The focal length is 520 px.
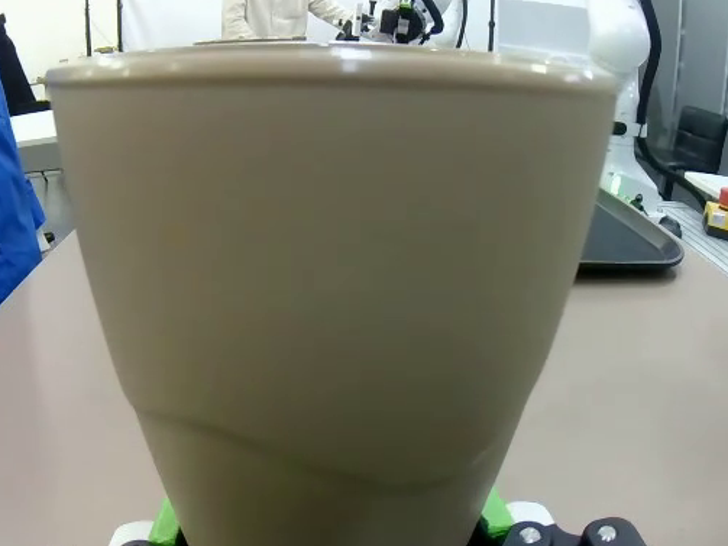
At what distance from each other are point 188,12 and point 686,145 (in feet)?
9.343

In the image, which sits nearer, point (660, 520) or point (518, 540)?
point (518, 540)

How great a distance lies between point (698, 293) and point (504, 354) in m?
0.386

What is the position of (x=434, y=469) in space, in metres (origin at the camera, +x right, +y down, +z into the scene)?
(0.011, 0.029, 0.075)

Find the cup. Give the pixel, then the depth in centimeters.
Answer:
[330,335], 6.1 centimeters

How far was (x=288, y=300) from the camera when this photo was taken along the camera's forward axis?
0.059m

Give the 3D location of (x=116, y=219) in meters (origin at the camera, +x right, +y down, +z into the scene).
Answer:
(-0.030, -0.007, 0.059)

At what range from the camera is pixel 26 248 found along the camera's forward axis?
0.548 meters

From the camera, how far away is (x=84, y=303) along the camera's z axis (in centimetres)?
30.7

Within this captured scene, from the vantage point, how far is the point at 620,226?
1.580ft

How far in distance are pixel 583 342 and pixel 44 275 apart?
1.235ft

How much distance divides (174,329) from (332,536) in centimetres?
4.3

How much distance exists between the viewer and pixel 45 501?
0.538ft

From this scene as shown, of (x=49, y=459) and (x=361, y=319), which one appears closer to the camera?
(x=361, y=319)

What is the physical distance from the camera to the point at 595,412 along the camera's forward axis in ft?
0.773

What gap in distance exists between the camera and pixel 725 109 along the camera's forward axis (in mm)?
2535

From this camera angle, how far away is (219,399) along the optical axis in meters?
0.066

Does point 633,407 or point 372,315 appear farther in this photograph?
point 633,407
